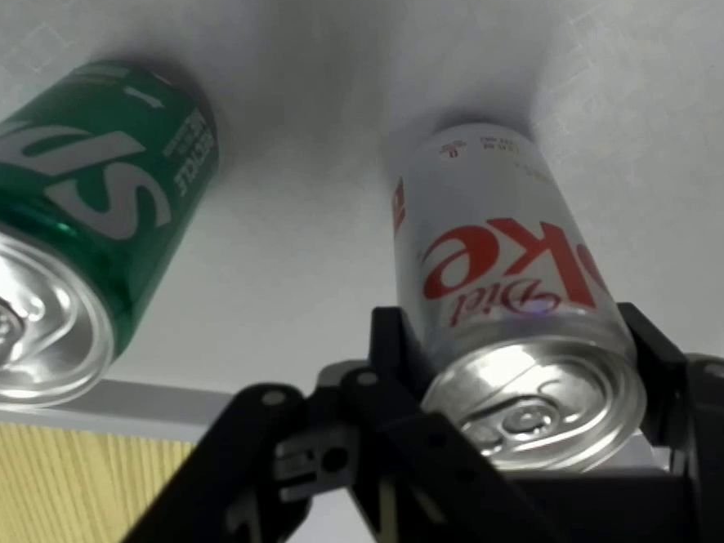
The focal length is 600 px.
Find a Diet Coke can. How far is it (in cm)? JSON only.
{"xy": [514, 317], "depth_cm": 12.9}
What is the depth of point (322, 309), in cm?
26.1
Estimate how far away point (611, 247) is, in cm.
24.5
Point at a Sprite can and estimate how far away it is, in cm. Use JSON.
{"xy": [20, 246], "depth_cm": 12.0}
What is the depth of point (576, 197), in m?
0.232
